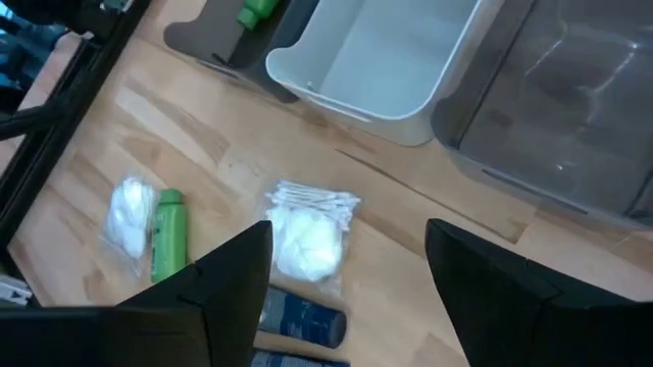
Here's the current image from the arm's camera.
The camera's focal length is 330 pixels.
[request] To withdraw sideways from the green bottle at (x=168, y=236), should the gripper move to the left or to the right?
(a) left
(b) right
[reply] b
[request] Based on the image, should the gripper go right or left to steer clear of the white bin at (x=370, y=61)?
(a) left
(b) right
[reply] a
